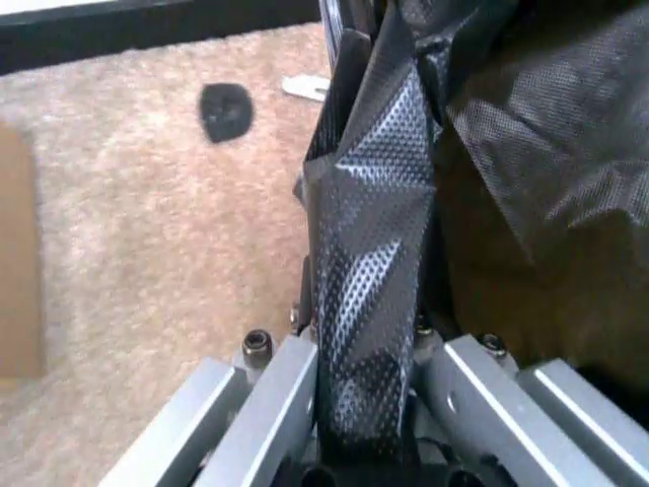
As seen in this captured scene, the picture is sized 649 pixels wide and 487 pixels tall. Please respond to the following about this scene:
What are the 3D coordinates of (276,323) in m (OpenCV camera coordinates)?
(-0.047, 0.056, 0.336)

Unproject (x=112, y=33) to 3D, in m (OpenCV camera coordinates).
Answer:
(-0.236, -0.182, 0.361)

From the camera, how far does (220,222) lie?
35.2 centimetres

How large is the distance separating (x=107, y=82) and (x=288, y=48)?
213 mm

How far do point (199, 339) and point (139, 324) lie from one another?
0.058 meters

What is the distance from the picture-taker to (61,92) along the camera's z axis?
0.357 m

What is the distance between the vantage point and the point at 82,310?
12.23 inches

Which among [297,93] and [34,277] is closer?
[34,277]

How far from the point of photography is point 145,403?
0.987ft

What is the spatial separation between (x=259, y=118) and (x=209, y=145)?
63 millimetres

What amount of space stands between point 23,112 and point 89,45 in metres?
0.086

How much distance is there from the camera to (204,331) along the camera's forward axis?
12.74 inches

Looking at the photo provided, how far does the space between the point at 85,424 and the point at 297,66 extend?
362 millimetres

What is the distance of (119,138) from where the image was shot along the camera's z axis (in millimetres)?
357

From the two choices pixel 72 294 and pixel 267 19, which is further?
pixel 267 19

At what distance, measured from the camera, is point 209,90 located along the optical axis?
1.267 feet

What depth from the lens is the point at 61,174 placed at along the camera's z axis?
33.7 cm

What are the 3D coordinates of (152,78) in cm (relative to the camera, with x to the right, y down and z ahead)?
(-19.9, -15.1, 37.9)

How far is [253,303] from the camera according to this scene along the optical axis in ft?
1.106

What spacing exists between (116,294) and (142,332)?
1.55 inches
